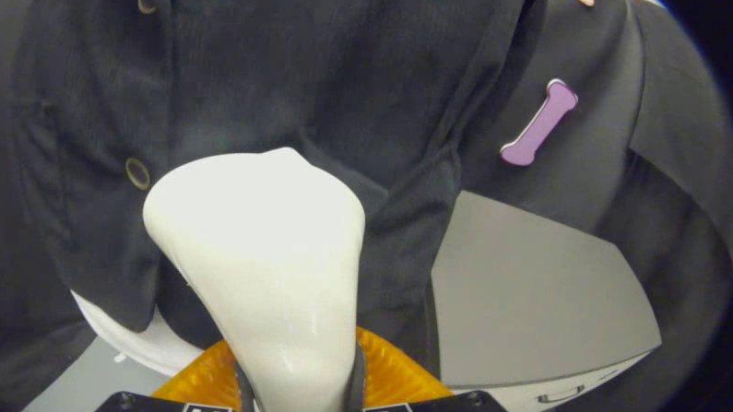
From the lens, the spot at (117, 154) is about 5 inches away.
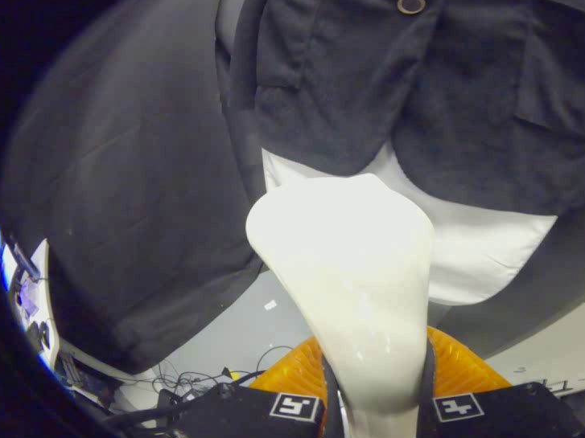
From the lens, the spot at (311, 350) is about 4 inches away.
